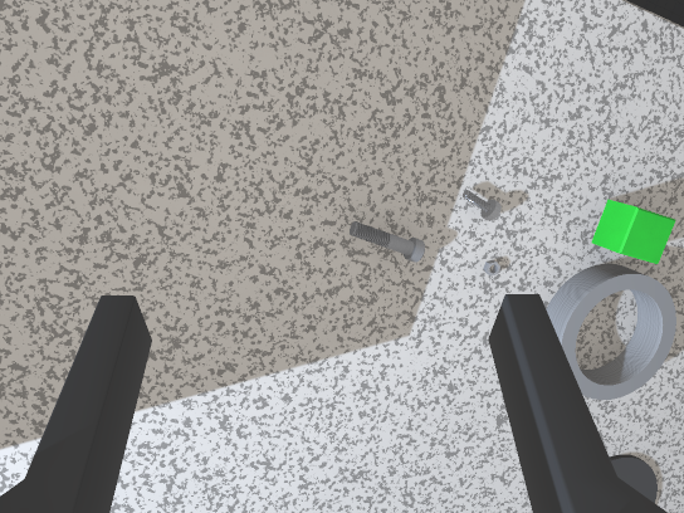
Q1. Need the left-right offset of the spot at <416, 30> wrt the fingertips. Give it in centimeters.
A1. Right 6.1 cm

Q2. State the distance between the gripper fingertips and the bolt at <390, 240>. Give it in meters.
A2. 0.253 m

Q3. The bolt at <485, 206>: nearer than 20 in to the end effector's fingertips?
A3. Yes

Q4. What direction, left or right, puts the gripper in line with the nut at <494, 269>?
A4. Right

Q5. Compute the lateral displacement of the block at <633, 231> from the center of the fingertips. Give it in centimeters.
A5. Right 21.8 cm

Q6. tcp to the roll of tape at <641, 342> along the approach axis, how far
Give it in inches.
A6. 6.9 in

